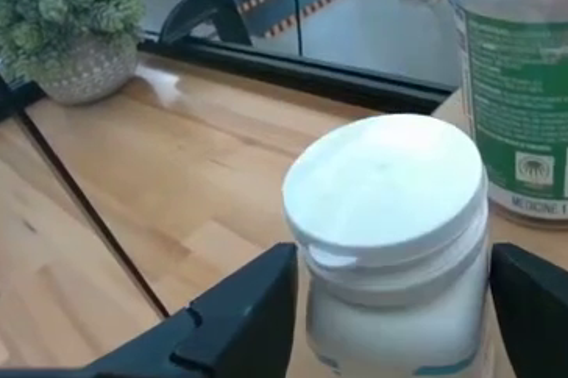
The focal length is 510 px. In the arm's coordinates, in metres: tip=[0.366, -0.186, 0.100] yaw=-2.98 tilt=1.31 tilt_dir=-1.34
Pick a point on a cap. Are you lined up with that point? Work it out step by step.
Cap: at (384, 185)
Spot straight below the gripper: (400, 260)
Offset right in the picture ≈ 0.001 m
Offset up in the picture ≈ -0.003 m
Picture right, in the arm's axes = (cos(yaw), sin(yaw)) = (cos(-2.98), sin(-2.98)) = (-0.987, -0.161)
Picture up, in the arm's axes = (-sin(yaw), cos(yaw)) = (0.161, -0.987)
Move = offset right · picture right + offset up · picture up = 0.001 · (-0.987, -0.161) + (-0.003) · (0.161, -0.987) = (-0.001, 0.003) m
New position = tip + move = (0.366, -0.186) + (-0.001, 0.003) = (0.365, -0.183) m
Length of the move = √((-0.001)² + 0.003²) = 0.003 m
Lined up (within 0.02 m)? 0.003 < 0.02, so yes
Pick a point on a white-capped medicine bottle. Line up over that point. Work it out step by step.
White-capped medicine bottle: at (395, 250)
Spot straight below the gripper: (400, 260)
Offset right in the picture ≈ 0.001 m
Offset up in the picture ≈ -0.016 m
Picture right, in the arm's axes = (cos(yaw), sin(yaw)) = (cos(-2.98), sin(-2.98)) = (-0.987, -0.161)
Picture up, in the arm's axes = (-sin(yaw), cos(yaw)) = (0.161, -0.987)
Move = offset right · picture right + offset up · picture up = 0.001 · (-0.987, -0.161) + (-0.016) · (0.161, -0.987) = (-0.004, 0.016) m
New position = tip + move = (0.366, -0.186) + (-0.004, 0.016) = (0.362, -0.170) m
Length of the move = √((-0.004)² + 0.016²) = 0.016 m
Lined up before the move (within 0.02 m)? 0.016 < 0.02, so yes
